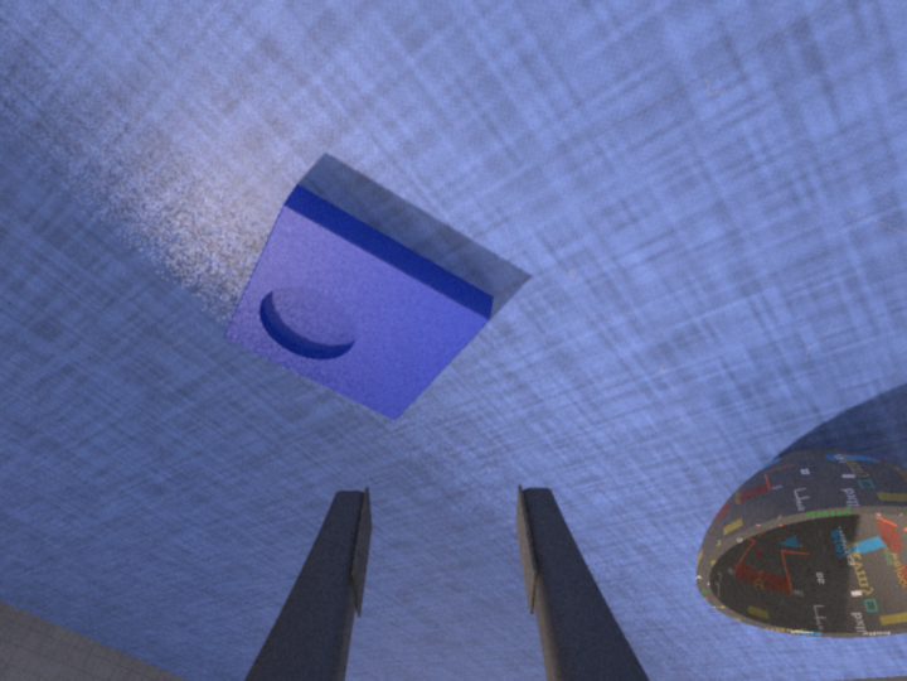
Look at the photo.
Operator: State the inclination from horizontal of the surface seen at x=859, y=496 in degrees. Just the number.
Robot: 79
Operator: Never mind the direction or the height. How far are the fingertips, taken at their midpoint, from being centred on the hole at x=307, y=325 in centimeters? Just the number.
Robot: 7.4
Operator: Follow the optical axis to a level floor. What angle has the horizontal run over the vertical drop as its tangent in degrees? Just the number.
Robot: 45
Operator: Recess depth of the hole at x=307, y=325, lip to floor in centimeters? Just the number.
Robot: 0.5
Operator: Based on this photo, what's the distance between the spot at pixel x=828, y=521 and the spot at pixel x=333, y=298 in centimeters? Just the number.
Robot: 24.0
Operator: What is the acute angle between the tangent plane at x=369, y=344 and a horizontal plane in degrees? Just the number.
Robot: 0
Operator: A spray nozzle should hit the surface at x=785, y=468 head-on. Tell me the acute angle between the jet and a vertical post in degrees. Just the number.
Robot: 50
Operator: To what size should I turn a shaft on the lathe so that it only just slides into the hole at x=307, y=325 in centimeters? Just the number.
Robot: 3.7
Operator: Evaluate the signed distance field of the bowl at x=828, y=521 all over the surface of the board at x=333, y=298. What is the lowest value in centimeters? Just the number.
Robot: 11.8
